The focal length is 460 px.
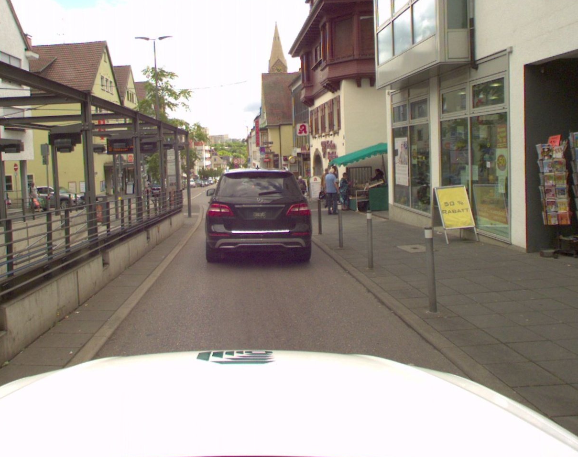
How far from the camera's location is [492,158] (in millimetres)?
9237

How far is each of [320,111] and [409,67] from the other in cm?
1575

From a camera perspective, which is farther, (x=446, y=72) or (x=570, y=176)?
(x=446, y=72)

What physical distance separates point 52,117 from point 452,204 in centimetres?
844

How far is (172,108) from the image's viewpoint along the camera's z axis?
72.1 ft

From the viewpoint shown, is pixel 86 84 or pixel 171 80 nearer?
pixel 171 80

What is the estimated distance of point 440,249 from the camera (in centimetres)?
910

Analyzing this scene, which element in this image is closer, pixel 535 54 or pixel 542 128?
pixel 535 54

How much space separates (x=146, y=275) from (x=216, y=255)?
149cm

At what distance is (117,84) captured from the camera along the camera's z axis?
1671 inches

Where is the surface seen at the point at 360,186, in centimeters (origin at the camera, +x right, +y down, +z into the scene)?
(279, -175, 1953)

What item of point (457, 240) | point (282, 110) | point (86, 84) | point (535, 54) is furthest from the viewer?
point (282, 110)

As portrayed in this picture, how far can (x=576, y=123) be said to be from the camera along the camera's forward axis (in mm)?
8222

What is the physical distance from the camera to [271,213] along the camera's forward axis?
7884 millimetres

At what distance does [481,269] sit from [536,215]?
1861 mm

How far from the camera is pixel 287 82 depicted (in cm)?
5813

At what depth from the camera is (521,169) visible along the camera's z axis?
27.3ft

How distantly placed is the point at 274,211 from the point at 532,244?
14.2 ft

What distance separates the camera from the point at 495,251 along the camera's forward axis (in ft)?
28.3

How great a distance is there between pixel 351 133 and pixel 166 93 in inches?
395

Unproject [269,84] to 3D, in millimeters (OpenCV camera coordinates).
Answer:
(-2659, -18140, 57620)

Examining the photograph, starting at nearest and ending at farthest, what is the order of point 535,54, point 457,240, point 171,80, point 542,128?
point 535,54
point 542,128
point 457,240
point 171,80

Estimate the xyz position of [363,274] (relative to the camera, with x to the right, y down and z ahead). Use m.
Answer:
(1.07, 0.66, 7.34)
